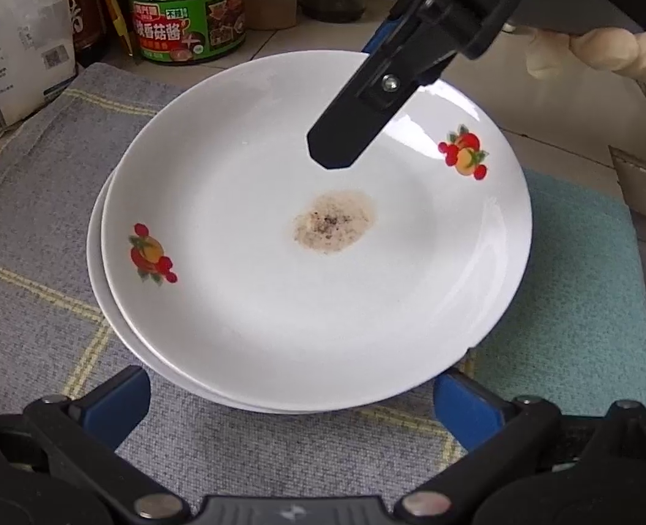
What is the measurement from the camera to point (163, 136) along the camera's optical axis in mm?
192

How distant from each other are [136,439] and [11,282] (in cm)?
11.3

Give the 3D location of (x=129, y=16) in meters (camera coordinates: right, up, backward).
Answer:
(-0.153, 0.199, -0.307)

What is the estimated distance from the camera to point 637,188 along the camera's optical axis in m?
0.326

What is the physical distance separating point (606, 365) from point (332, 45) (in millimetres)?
319

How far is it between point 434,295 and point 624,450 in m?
0.103

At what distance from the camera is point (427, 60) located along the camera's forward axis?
0.120 m

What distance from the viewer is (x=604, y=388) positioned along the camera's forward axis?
0.187m

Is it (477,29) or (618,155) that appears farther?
(618,155)

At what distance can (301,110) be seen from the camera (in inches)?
8.72

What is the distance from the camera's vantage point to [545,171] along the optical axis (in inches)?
11.10

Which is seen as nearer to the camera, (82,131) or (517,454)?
(517,454)

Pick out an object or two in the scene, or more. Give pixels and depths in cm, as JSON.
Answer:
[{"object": "teal cloth", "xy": [579, 293], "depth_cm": 21.9}, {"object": "brown food stain", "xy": [315, 244], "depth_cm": 19.7}]

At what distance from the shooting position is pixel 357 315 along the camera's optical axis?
177 millimetres

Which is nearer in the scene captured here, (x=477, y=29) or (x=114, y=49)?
(x=477, y=29)

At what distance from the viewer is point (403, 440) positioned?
0.171m

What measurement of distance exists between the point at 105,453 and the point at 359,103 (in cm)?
12.1

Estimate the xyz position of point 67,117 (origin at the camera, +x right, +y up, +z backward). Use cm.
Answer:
(-17.8, 10.2, -27.3)
